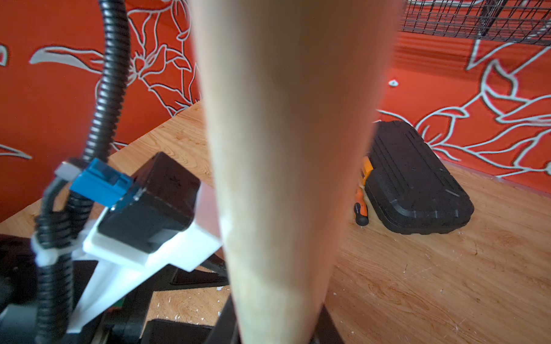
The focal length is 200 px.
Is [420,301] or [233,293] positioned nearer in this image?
[233,293]

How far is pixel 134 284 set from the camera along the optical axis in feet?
0.393

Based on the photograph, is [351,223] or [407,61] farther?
[407,61]

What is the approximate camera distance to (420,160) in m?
0.405

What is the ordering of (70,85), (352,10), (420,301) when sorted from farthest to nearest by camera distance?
(70,85), (420,301), (352,10)

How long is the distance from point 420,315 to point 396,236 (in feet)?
0.380

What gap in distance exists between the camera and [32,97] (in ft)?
1.428

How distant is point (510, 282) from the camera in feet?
1.066

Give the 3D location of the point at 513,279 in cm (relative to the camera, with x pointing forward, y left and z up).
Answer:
(32.8, -37.2, -15.6)

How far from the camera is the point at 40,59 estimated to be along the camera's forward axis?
42.3 centimetres

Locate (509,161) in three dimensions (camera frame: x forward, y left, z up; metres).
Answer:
(0.446, -0.508, 0.022)

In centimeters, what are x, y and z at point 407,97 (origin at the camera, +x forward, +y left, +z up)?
(47.9, -31.2, 16.6)

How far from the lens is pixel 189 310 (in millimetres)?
318

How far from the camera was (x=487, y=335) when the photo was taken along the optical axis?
28.6 centimetres

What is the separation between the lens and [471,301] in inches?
12.26

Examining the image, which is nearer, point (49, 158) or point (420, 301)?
point (420, 301)

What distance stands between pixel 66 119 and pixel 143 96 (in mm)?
190

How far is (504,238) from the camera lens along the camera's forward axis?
1.210 ft

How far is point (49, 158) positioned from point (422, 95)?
90.4 cm

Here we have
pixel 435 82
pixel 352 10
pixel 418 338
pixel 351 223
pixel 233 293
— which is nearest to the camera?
pixel 352 10

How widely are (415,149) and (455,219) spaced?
5.78 inches

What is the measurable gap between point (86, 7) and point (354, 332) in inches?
31.11

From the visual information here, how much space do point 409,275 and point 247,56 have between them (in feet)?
1.352
